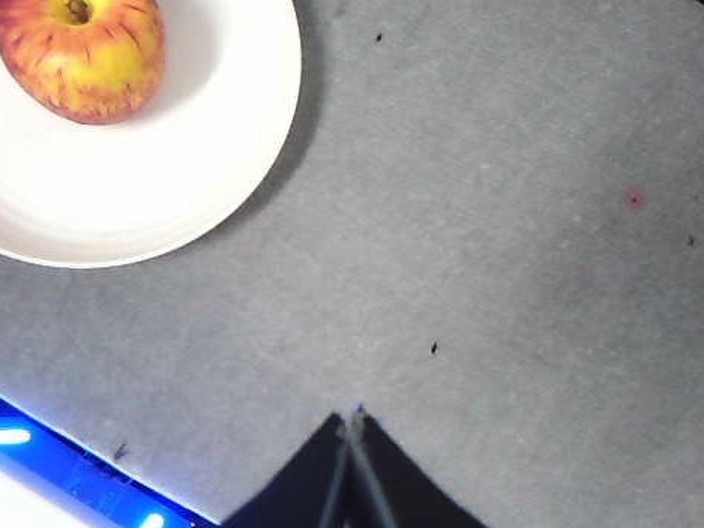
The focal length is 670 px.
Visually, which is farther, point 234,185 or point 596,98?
point 596,98

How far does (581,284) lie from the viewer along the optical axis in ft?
1.16

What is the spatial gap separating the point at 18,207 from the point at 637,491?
341mm

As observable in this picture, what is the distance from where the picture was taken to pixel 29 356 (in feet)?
1.09

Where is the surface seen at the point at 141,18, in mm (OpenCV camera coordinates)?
(-90, -105, 299)

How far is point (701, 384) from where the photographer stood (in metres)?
0.35

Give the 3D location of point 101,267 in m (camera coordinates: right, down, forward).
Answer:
(-0.125, 0.002, 0.341)

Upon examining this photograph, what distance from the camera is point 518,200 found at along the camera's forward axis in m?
0.36

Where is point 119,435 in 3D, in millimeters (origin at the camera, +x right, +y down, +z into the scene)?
(-114, 85, 331)

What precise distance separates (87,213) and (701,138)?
322mm

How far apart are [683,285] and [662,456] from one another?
90mm

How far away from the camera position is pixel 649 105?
36.7 centimetres

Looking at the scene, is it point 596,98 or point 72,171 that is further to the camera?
point 596,98

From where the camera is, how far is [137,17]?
0.30 meters

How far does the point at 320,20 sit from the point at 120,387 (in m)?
0.21

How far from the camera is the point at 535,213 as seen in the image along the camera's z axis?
356 millimetres

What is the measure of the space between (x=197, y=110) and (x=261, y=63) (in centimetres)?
4.0

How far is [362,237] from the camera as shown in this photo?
13.78 inches

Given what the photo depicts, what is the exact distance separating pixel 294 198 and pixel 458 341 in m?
0.11

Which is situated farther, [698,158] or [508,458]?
[698,158]

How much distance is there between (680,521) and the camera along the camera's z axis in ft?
1.12
